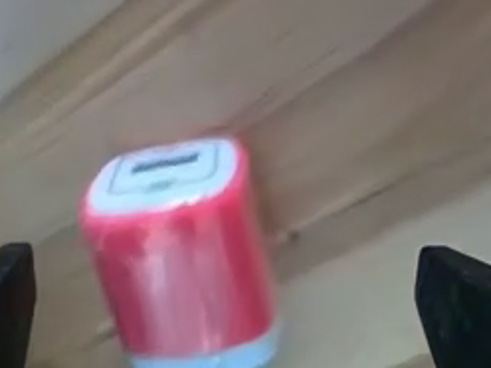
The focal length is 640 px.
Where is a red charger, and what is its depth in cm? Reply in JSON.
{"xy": [171, 228], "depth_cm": 10.2}
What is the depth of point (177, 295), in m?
0.107
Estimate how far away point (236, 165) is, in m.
0.107
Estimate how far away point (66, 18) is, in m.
0.118
